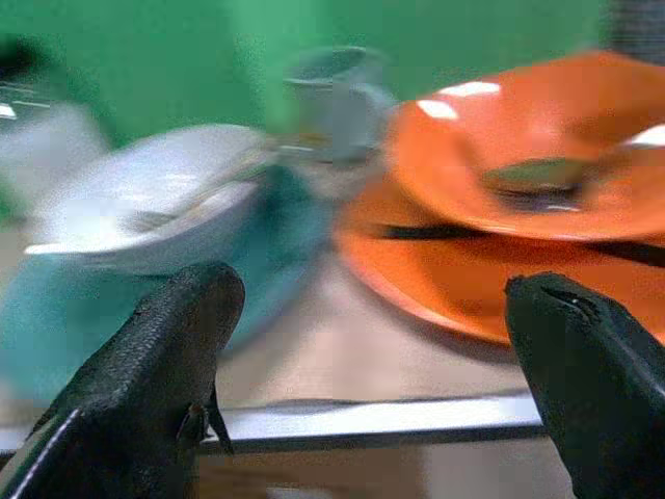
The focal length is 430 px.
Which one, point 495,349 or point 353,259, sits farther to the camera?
point 353,259

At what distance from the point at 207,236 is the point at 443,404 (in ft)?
0.52

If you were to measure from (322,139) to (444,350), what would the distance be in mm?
209

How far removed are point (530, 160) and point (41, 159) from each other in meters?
0.41

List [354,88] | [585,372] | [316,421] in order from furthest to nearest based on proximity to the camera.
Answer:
[354,88], [316,421], [585,372]

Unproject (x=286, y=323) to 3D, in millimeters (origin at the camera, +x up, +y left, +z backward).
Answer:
(-44, 32, -258)

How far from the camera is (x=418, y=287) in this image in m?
0.24

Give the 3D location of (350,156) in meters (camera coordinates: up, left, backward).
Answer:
(0.080, -0.010, -0.358)

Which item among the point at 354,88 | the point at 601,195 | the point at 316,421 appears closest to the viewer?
the point at 316,421

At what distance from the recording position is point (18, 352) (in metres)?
0.26

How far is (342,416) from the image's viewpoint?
0.21 metres

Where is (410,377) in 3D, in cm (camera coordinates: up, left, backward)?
(-6.5, -3.7, -21.7)

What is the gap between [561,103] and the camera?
0.981 ft

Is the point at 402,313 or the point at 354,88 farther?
the point at 354,88

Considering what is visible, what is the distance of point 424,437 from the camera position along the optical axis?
0.20m

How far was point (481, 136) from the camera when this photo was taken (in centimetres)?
30.9

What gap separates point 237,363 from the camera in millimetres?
244

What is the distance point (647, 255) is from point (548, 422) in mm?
195

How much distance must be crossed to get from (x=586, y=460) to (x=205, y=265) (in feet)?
0.27

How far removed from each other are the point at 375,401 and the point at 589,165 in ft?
0.69

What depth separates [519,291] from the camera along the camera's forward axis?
0.305 feet

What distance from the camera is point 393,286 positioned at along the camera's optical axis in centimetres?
24.7

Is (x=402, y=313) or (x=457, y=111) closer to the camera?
(x=402, y=313)
